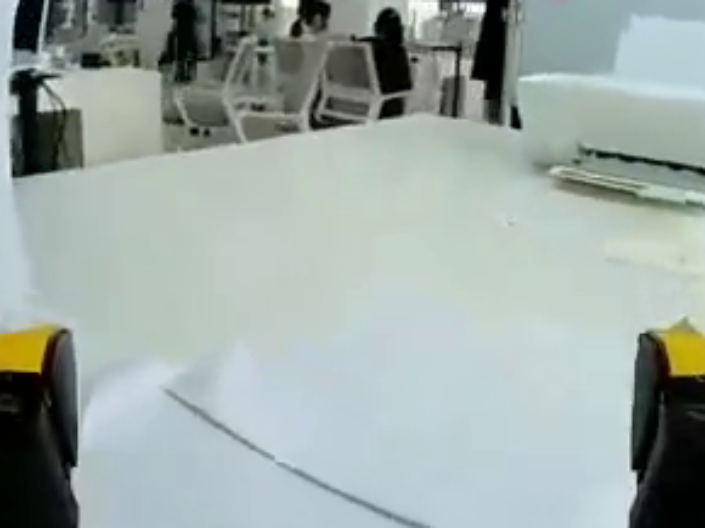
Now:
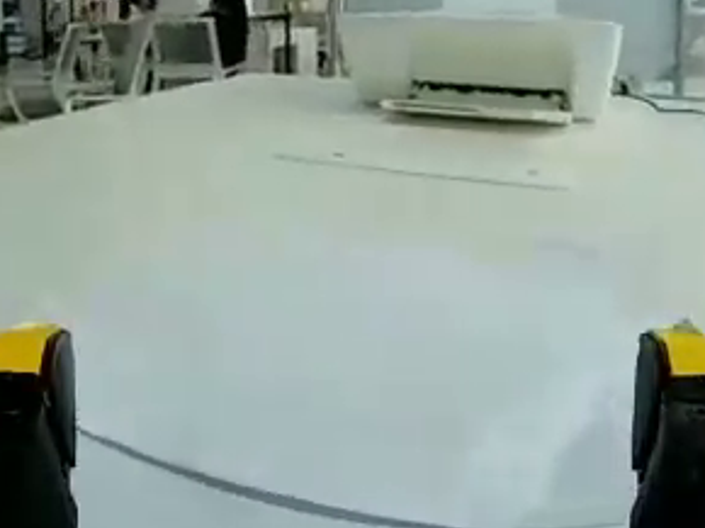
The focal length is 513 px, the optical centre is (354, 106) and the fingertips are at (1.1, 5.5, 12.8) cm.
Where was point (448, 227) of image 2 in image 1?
[596, 311]
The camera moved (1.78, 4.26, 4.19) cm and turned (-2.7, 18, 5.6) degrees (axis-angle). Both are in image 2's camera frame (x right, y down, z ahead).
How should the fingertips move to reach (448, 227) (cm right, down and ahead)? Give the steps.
In image 1: (596, 311)
Lens distortion: too large to triangulate
Depth by eye ~ 34.9 cm
Right of the camera ~ 6.6 cm
Down from the camera ~ 8.5 cm
Offset = (right, down, depth) - fingertips = (6.6, 8.5, 34.9) - (1.1, 5.5, 12.8) = (5.5, 3.0, 22.1) cm
Between the fingers? no
